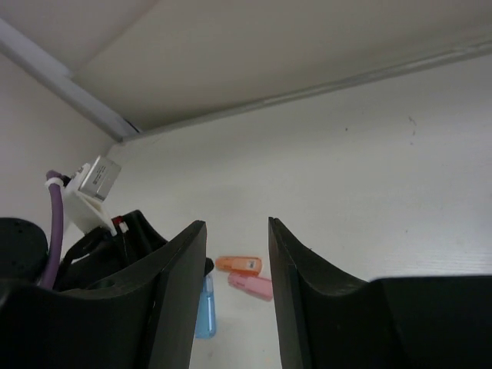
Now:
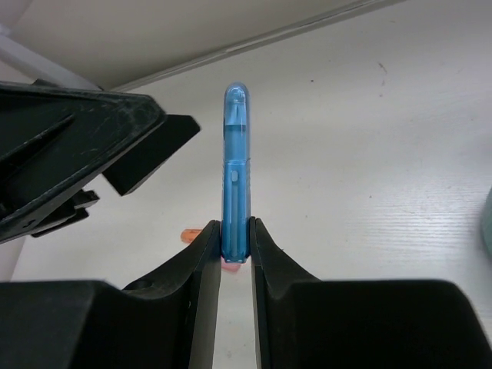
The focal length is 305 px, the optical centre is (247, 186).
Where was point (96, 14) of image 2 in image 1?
[154, 64]
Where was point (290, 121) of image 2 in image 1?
[324, 162]
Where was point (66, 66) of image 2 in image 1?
[113, 107]
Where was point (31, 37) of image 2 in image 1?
[91, 80]
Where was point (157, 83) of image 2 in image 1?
[194, 127]
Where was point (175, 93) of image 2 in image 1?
[213, 135]
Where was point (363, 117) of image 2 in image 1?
[394, 161]
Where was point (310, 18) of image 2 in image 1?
[342, 79]
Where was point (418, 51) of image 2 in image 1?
[443, 109]
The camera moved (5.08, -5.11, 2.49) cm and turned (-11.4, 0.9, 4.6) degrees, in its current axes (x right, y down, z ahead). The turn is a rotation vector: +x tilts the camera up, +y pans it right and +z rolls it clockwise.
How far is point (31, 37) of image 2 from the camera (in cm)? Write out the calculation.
Match in image 1: (91, 80)
Lens distortion: small
Without the rotation = (91, 80) rotated by (11.4, -0.9, -4.6) degrees = (59, 20)
Shift in x = 59 − 31 = 28 px
Pixels from centre = 59 − 247 = -188 px
Depth = (focal length × move right − pixels from centre × move ahead) ÷ shift = (305 × 5.08 − (-188) × 2.49) ÷ 28 = (1549.4 − (-468.12)) ÷ 28 = 2017.52 ÷ 28 = 72.1 cm
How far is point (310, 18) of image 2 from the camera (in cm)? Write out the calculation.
Match in image 1: (342, 79)
Lens distortion: small
Without the rotation = (342, 79) rotated by (11.4, -0.9, -4.6) degrees = (334, -3)
Shift in x = 334 − 310 = 24 px
Pixels from centre = 334 − 247 = 87 px
Depth = (focal length × move right − pixels from centre × move ahead) ÷ shift = (305 × 5.08 − 87 × 2.49) ÷ 24 = (1549.4 − 216.63) ÷ 24 = 1332.77 ÷ 24 = 55.5 cm
